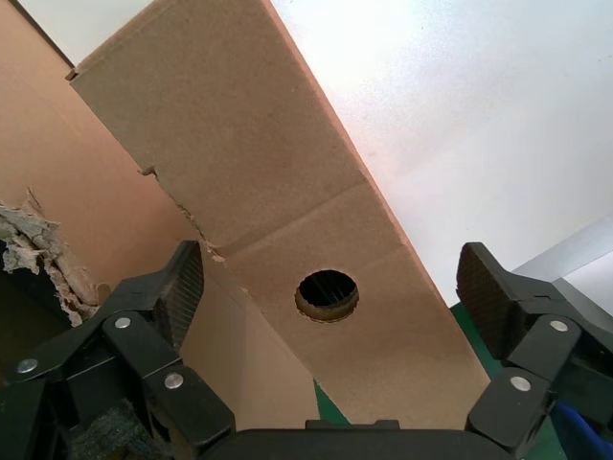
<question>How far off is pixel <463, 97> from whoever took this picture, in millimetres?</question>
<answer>372mm</answer>
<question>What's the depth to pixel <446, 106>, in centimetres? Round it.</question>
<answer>37cm</answer>
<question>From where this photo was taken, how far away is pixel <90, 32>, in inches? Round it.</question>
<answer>12in</answer>
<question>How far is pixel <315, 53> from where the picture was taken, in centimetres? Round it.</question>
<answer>34cm</answer>
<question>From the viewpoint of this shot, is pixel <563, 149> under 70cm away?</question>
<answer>Yes</answer>
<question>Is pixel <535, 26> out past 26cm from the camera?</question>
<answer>Yes</answer>
